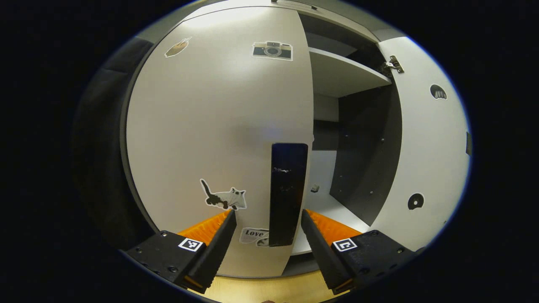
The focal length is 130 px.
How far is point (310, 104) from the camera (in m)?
0.134
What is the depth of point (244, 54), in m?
0.113
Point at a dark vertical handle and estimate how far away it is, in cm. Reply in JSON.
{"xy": [289, 152], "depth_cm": 10.3}
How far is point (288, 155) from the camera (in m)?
0.103
